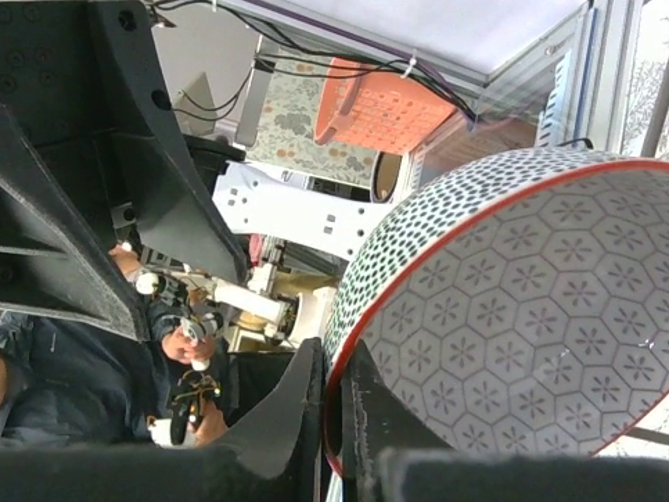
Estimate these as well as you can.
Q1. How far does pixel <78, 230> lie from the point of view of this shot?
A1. About 17.8 centimeters.

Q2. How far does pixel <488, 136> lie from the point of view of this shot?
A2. About 71.1 centimeters.

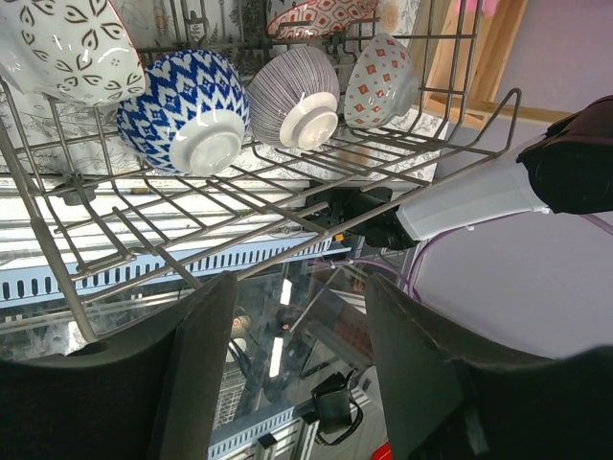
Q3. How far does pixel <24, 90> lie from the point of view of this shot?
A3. About 22.0 centimeters.

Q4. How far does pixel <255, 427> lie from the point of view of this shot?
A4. About 69.3 centimeters.

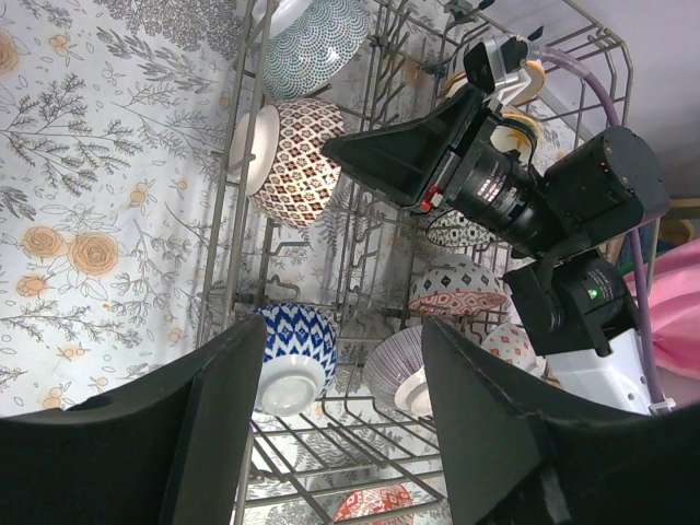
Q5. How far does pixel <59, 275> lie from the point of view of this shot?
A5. About 37.6 centimeters.

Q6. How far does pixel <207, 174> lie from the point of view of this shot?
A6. About 43.3 centimeters.

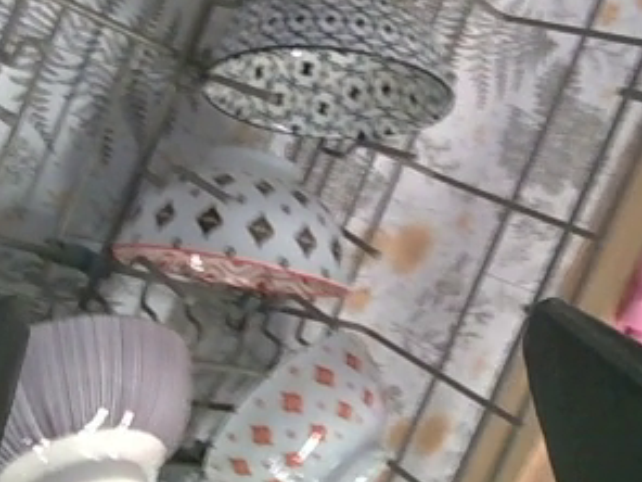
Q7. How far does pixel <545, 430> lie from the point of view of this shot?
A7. About 14.3 centimeters.

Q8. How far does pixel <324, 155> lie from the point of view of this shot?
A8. About 52.0 centimeters.

